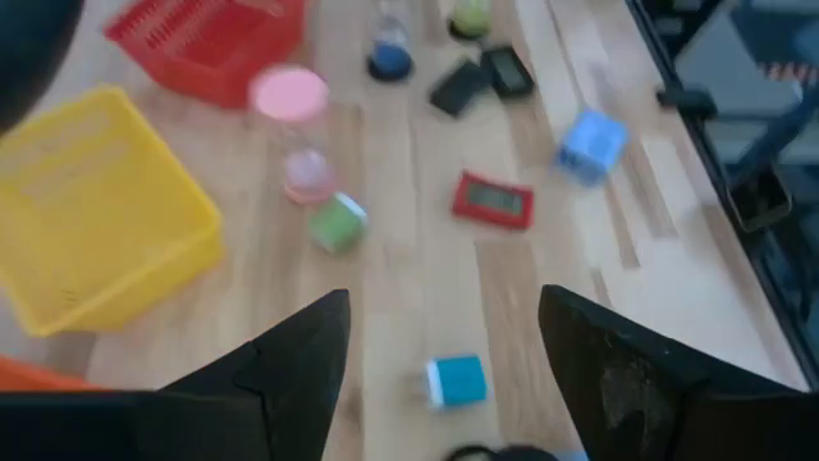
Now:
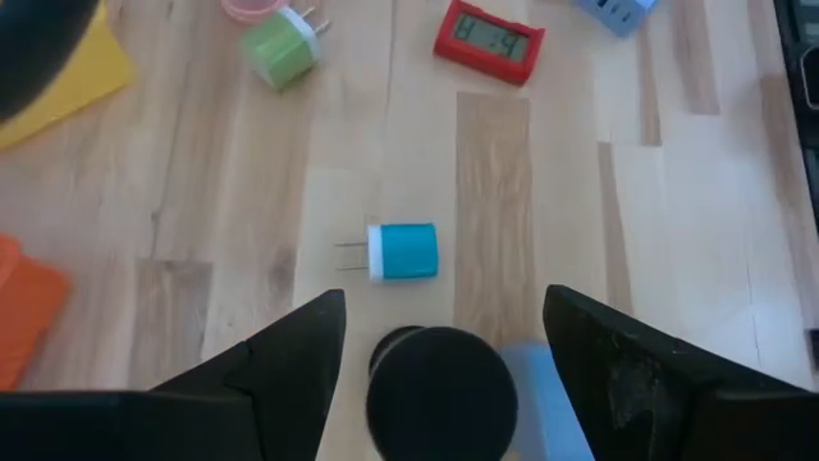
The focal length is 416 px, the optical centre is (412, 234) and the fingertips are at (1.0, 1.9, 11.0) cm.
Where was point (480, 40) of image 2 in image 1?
[487, 201]
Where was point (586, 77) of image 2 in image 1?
[571, 219]
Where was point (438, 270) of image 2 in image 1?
[486, 394]
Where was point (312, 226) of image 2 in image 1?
[375, 367]
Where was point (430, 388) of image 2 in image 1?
out of view
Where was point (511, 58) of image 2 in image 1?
[512, 211]
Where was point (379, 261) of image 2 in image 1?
[439, 391]
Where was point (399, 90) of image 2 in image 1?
[429, 245]
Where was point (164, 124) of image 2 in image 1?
[247, 289]
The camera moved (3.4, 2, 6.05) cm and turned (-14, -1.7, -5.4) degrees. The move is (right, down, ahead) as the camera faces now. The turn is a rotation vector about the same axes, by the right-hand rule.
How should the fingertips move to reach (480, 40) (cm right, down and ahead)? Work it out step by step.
Same point in image 1: (487, 201)
Lens distortion: small
Corrected for the turn = (487, 201) rotated by (14, 1.7, 5.4) degrees = (512, 103)
Parallax in y = 103 − 40 = 63 px
Pixels from centre = 103 − 234 = -131 px
Depth = (focal length × move down − pixels from centre × move ahead) / parallax = (416 × 2 − (-131) × 6.05) / 63 = (832 − (-792.55)) / 63 = 1624.55 / 63 = 25.8 cm
Right of the camera ≈ 4.3 cm
Down from the camera ≈ -12.1 cm
From the fingertips = (right, down, depth) − fingertips = (4.3, -12.1, 25.8) − (1.0, 1.9, 11.0) = (3.3, -14.0, 14.8) cm
Is that point where the fingertips would close? no
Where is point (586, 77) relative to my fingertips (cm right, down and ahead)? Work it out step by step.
Same point in image 1: (571, 219)
Lens distortion: small
Corrected for the turn = (571, 219) rotated by (14, 1.7, 5.4) degrees = (597, 130)
Parallax in y = 130 − 77 = 53 px
Pixels from centre = 130 − 234 = -104 px
Depth = (focal length × move down − pixels from centre × move ahead) / parallax = (416 × 2 − (-104) × 6.05) / 53 = (832 − (-629.2)) / 53 = 1461.2 / 53 = 27.6 cm
Right of the camera ≈ 11.7 cm
Down from the camera ≈ -10.5 cm
From the fingertips = (right, down, depth) − fingertips = (11.7, -10.5, 27.6) − (1.0, 1.9, 11.0) = (10.7, -12.4, 16.6) cm
Is that point where the fingertips would close? no
